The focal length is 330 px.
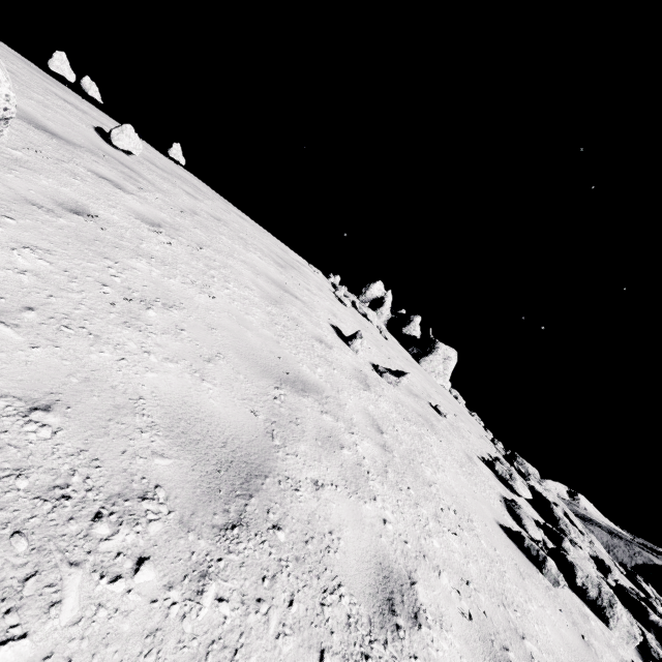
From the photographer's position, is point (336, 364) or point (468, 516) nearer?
point (468, 516)

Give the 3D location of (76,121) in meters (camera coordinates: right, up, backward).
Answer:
(-5.16, 4.24, -6.70)

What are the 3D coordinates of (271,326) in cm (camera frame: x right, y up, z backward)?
(-83, 6, -461)

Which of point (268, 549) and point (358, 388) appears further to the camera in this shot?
point (358, 388)

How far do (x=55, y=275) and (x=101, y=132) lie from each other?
24.6 feet

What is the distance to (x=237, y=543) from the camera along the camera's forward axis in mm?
1511

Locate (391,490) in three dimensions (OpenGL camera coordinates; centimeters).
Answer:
(57, -151, -313)

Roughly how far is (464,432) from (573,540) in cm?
332

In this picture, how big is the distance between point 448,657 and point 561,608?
3.03 metres

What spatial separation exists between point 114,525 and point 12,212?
263 cm

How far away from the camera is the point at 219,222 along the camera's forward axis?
8625mm

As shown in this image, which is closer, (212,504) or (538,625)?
(212,504)

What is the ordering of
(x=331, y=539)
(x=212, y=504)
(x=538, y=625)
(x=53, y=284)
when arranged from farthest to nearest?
(x=538, y=625)
(x=53, y=284)
(x=331, y=539)
(x=212, y=504)

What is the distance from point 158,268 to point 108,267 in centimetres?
73

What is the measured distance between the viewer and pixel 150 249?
150 inches

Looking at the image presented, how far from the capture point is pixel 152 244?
3998 millimetres

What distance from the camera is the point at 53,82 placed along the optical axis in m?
9.12

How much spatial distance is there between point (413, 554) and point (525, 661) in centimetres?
107

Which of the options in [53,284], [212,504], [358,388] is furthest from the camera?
[358,388]

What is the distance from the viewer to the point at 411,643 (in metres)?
1.76

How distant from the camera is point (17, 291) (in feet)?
6.13

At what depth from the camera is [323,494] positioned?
90.7 inches

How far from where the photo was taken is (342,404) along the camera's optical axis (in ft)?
13.5
